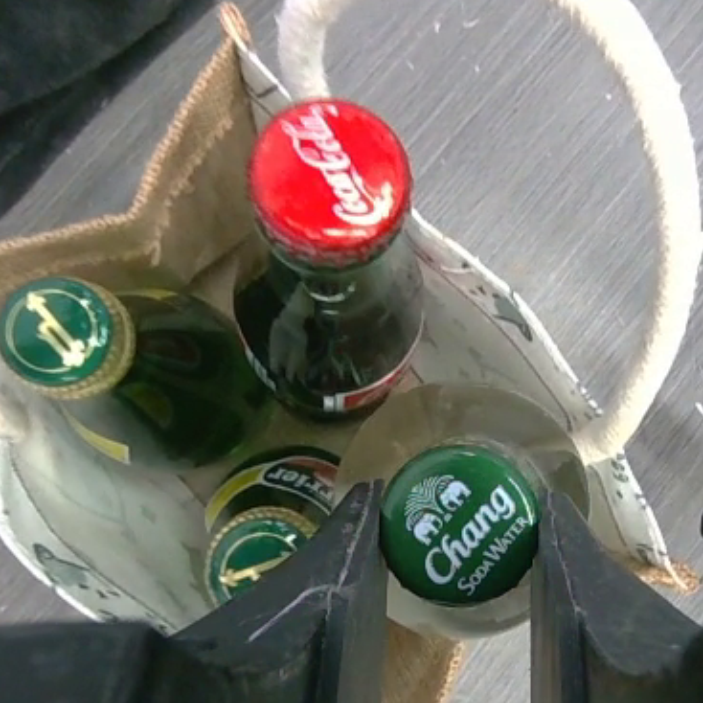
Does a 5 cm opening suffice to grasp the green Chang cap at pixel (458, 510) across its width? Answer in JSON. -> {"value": true}
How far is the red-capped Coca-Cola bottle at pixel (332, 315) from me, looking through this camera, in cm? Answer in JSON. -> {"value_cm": 17.8}
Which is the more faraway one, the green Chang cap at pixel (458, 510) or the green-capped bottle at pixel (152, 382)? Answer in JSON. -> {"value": "green-capped bottle"}
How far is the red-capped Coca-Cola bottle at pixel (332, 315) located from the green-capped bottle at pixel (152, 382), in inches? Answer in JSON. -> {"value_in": 2.9}
